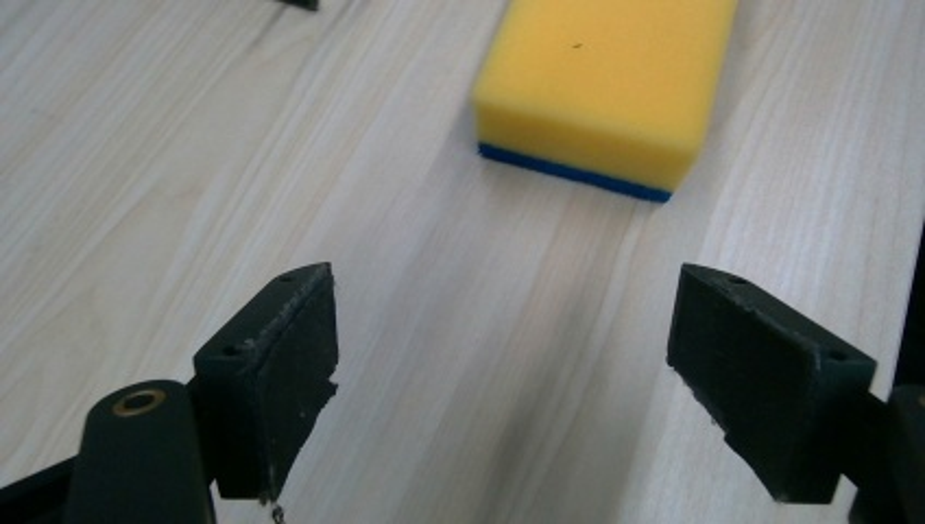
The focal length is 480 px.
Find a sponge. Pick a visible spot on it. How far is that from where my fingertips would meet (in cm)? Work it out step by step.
Where the fingertips would meet: pixel (503, 293), depth ≈ 11.4 cm
Sponge: pixel (605, 84), depth ≈ 14.0 cm
Forward = object depth - fingertip depth = 14.0 - 11.4 = 2.6 cm
Right of the fingertips ≈ 3.3 cm
Down from the fingertips ≈ -6.0 cm
Total distance = √(forward² + right² + down²) = √(2.6² + 3.3² + (-6.0)²) = 7.3 cm
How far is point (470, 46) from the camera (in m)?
0.19
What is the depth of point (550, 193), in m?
0.17
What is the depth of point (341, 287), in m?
0.17
